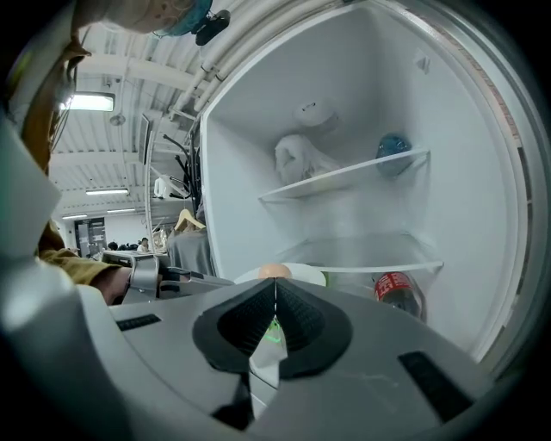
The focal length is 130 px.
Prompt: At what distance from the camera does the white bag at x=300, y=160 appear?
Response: It's 39.2cm away.

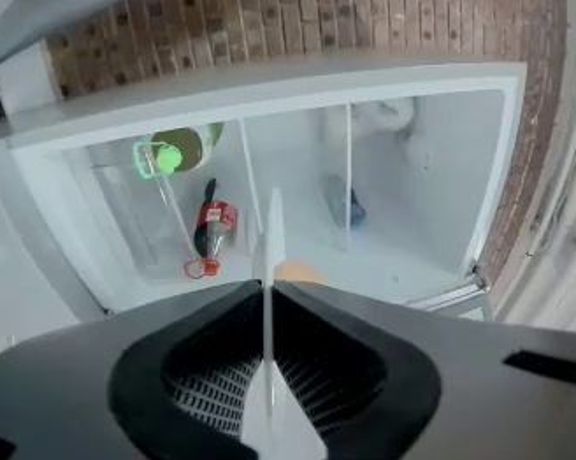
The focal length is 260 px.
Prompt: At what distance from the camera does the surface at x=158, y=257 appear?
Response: It's 60.7cm away.

